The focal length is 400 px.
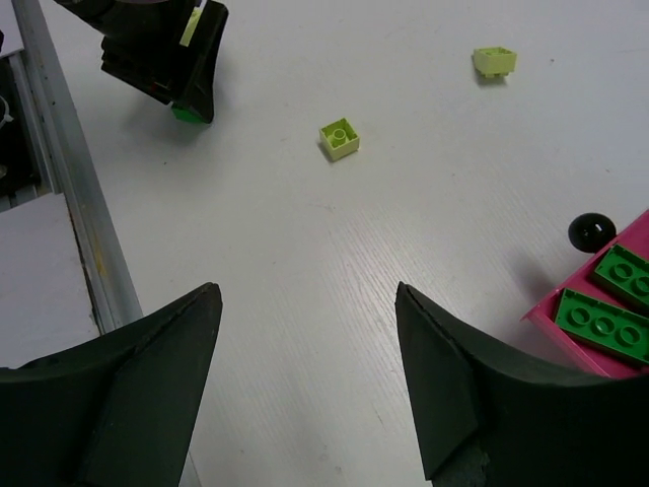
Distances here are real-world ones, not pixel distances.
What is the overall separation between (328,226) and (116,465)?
0.33 metres

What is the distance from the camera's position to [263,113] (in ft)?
1.50

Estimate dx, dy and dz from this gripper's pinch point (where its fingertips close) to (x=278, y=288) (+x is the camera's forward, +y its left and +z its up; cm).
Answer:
(23.2, 3.8, -2.1)

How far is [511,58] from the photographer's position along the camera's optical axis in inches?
16.85

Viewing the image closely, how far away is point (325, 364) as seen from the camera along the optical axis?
353mm

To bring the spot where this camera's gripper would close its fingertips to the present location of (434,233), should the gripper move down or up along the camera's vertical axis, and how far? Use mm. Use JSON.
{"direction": "up", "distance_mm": 32}

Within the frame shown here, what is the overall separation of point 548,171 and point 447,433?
0.40m

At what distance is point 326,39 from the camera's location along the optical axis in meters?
0.49

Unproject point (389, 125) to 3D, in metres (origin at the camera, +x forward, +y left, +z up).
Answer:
(0.442, -0.073, 0.138)

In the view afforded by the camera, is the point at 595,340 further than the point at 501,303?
No

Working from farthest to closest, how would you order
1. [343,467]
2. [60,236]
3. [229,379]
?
[60,236], [229,379], [343,467]

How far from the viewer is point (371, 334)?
1.183 feet

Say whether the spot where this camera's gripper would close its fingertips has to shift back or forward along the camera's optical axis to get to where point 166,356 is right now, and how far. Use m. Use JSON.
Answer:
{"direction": "back", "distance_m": 0.050}

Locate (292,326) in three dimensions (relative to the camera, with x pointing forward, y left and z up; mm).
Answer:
(367, 30, -71)

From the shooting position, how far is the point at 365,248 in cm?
39.1

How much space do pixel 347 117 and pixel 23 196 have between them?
372mm

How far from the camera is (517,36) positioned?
0.48 meters

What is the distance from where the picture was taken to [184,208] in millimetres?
418

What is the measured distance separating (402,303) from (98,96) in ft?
1.64

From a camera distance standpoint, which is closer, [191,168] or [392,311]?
[392,311]

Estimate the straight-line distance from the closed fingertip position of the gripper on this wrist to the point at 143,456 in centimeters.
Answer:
7.7

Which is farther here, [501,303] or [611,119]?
[611,119]

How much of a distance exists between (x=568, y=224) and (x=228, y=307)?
0.34 m

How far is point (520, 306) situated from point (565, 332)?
0.09 m

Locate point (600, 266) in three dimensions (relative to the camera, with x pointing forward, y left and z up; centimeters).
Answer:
(28.8, -20.2, -1.2)

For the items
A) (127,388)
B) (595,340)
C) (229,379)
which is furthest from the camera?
(229,379)

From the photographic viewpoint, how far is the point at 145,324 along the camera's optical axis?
0.331 ft
